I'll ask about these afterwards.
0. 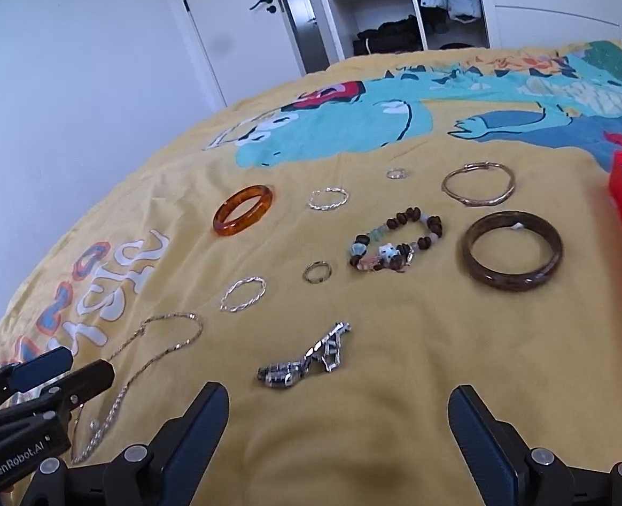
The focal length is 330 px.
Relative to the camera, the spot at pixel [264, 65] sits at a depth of 1.755 m.
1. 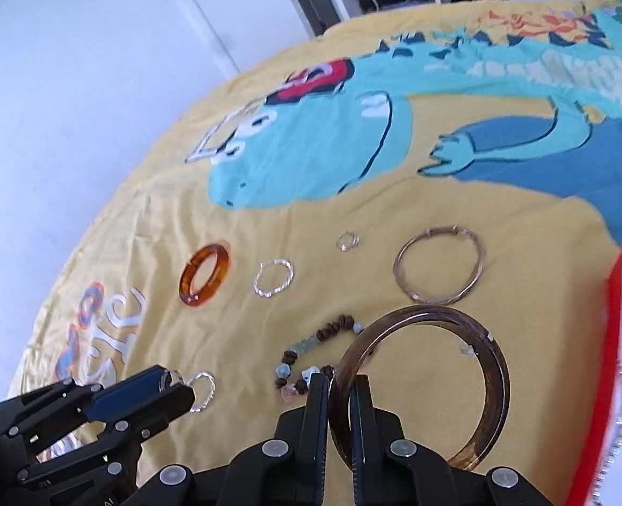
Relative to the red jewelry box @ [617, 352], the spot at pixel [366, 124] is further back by 0.293 m.
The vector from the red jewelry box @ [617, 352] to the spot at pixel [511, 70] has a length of 0.436 m.
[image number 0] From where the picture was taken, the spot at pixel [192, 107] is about 2.092 m away.
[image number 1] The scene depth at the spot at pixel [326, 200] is 0.327 m.
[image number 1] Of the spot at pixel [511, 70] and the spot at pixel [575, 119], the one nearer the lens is the spot at pixel [575, 119].
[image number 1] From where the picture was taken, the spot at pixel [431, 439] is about 0.159 m away.
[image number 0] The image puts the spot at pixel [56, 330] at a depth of 0.298 m.
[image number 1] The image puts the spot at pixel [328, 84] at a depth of 0.549 m.
